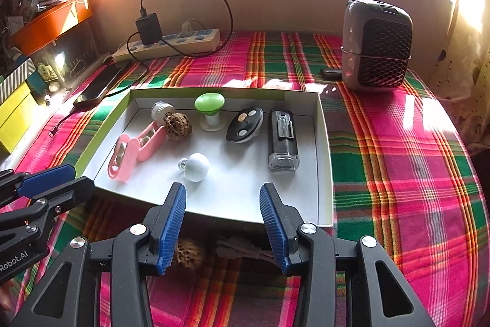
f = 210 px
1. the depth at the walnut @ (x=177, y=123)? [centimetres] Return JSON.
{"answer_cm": 21.7}
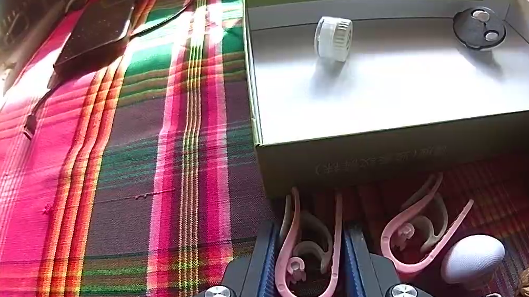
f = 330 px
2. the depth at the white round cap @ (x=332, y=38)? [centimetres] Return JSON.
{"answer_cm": 18.1}
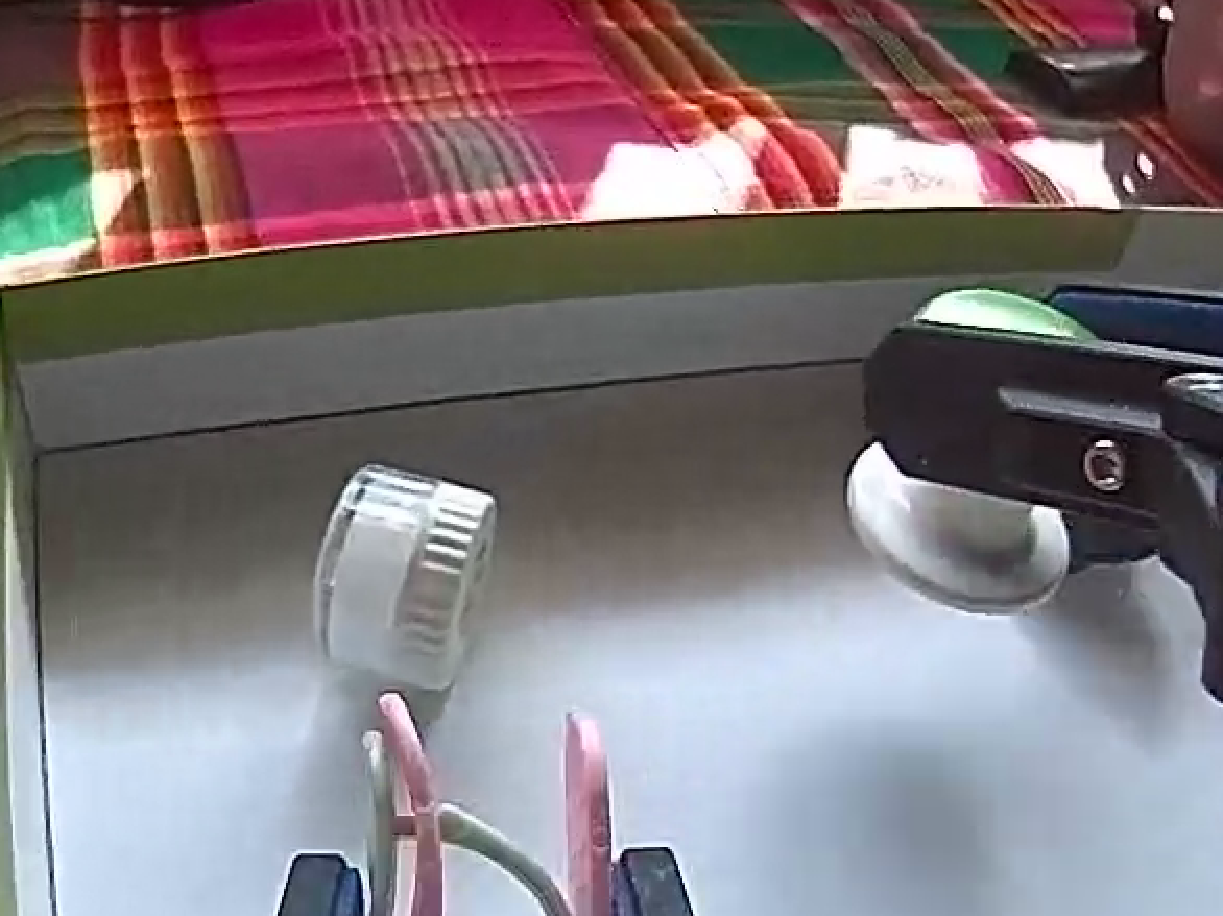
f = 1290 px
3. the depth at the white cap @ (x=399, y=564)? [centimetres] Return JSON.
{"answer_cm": 15.8}
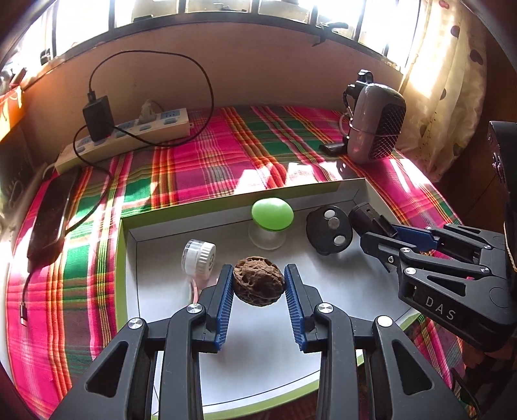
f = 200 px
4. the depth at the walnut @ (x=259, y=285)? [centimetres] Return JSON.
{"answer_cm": 10.2}
